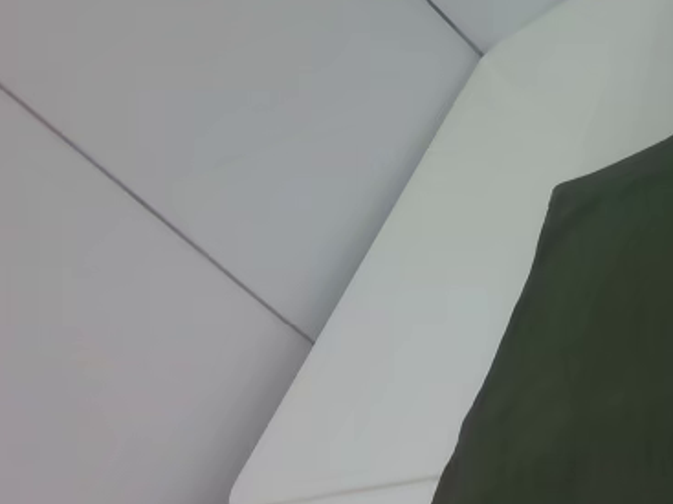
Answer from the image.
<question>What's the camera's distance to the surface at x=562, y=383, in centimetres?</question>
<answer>63.8</answer>
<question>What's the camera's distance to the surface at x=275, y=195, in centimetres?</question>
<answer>104.9</answer>
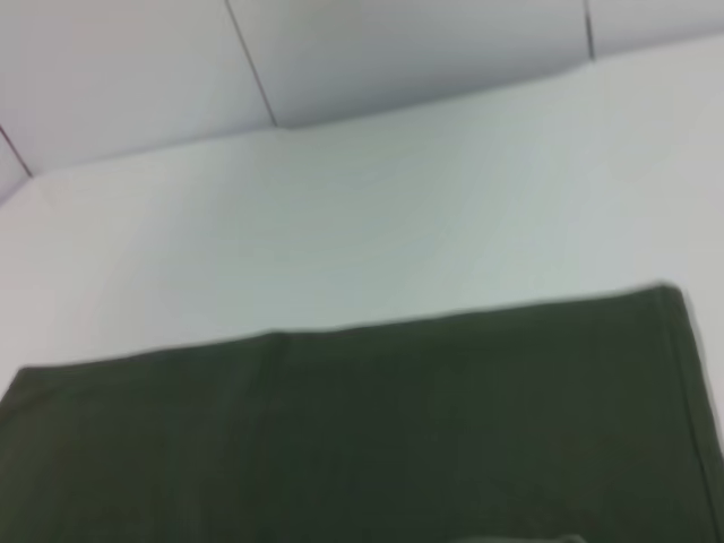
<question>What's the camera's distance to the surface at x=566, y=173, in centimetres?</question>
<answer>62.0</answer>
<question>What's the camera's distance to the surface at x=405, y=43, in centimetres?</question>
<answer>78.5</answer>
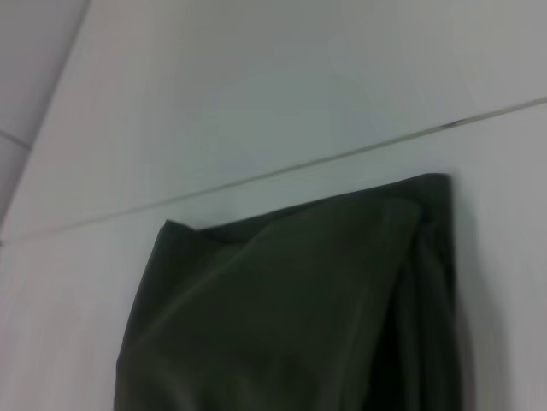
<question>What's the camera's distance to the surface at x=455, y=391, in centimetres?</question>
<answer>27.1</answer>
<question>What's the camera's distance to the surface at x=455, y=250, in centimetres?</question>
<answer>31.0</answer>
